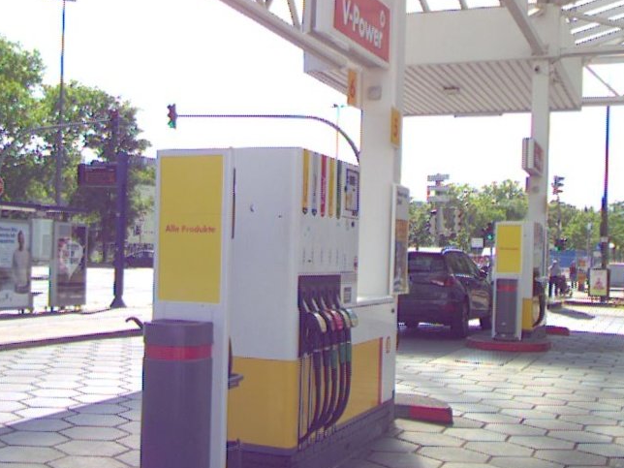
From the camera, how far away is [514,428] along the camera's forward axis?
8.15 m

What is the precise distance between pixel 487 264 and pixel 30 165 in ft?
218

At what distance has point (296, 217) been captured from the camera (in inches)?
224

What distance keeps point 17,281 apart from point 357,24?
14.5 m

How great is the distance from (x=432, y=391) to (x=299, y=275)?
4.46 m

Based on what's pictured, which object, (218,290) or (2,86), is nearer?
(218,290)

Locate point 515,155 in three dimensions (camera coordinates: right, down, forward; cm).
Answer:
(343, -129, 1693)

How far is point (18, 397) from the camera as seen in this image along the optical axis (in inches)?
326

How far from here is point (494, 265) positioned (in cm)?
1525

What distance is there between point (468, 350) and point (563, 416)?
16.5ft

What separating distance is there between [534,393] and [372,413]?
109 inches

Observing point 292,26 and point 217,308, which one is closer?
point 217,308

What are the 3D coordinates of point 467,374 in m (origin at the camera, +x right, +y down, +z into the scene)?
(1.70, 1.51, 10.98)

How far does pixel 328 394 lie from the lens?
6250 mm

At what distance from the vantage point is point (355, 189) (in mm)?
8029

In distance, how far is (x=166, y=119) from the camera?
3397cm

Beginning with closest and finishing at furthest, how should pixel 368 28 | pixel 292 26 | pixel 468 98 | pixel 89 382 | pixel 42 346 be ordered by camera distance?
pixel 292 26 < pixel 368 28 < pixel 89 382 < pixel 42 346 < pixel 468 98

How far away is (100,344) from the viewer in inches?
495

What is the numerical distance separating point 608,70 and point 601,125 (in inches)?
435

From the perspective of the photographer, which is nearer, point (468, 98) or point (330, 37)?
point (330, 37)

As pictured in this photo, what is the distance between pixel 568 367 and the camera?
39.8 ft

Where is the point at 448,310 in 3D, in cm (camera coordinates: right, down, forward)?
(227, 126, 1669)

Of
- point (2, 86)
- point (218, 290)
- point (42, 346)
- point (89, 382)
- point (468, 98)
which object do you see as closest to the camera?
point (218, 290)
